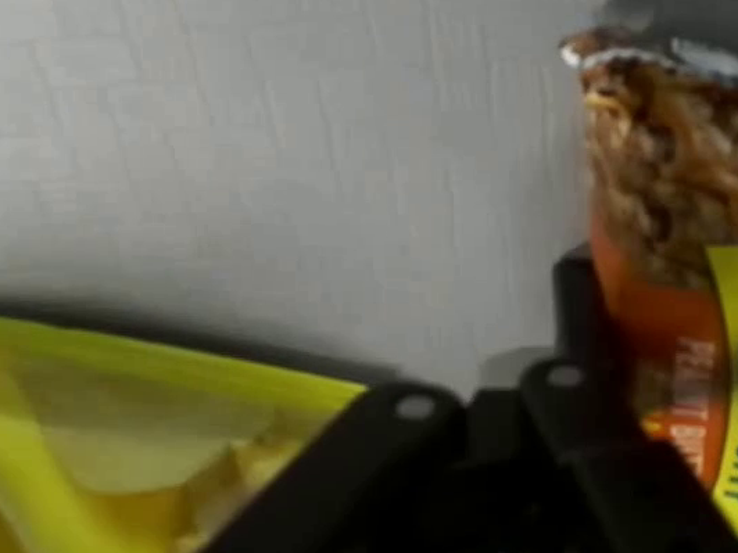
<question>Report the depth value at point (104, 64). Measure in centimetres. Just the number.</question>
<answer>15.2</answer>
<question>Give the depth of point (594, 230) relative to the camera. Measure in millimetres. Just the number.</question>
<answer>139</answer>
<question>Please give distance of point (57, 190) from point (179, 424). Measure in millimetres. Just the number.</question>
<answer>41</answer>
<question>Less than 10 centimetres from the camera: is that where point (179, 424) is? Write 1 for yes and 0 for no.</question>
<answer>0</answer>
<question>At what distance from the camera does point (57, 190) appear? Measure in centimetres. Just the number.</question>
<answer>16.7</answer>
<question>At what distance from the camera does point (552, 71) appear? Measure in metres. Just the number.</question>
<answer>0.144</answer>
